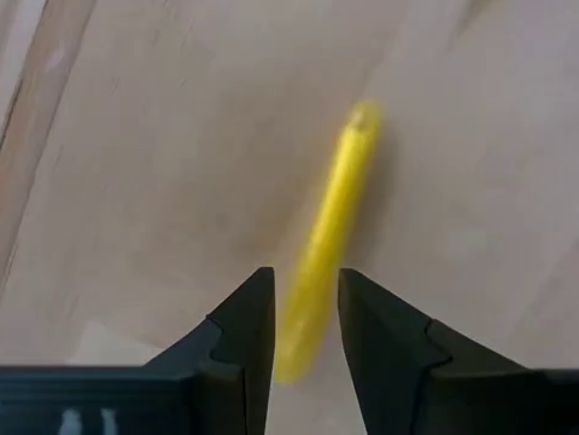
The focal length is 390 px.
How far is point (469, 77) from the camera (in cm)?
11.9
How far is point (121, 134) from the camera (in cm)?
11.6
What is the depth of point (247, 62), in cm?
11.4
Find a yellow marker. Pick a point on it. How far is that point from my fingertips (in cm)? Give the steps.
Where the fingertips would meet: pixel (313, 290), depth ≈ 11.0 cm
Yellow marker: pixel (328, 218), depth ≈ 12.4 cm
Forward = object depth - fingertip depth = 12.4 - 11.0 = 1.4 cm
Right of the fingertips ≈ 0.6 cm
Down from the fingertips ≈ -2.0 cm
Total distance = √(forward² + right² + down²) = √(1.4² + 0.6² + (-2.0)²) = 2.5 cm
